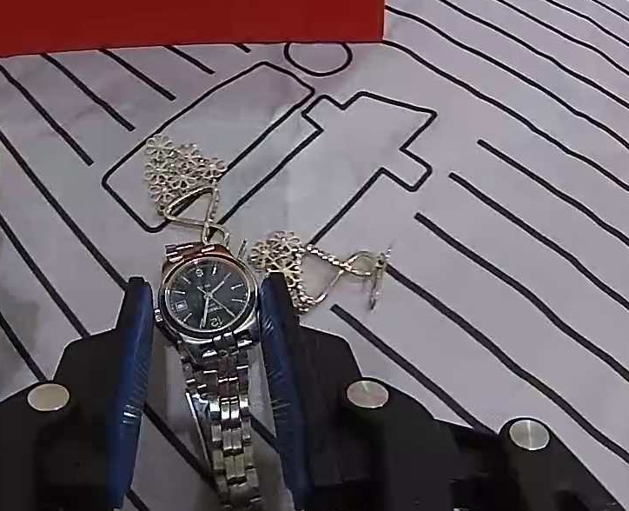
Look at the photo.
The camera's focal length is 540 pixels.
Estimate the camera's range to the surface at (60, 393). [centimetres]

Around 7.7 centimetres.

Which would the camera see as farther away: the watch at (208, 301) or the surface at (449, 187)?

The surface at (449, 187).

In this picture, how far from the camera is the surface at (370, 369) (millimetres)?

Around 141 millimetres.

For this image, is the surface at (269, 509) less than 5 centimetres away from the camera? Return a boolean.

False

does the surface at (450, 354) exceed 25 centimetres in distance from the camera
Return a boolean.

False

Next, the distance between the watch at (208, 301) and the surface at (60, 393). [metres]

Around 0.053 metres.

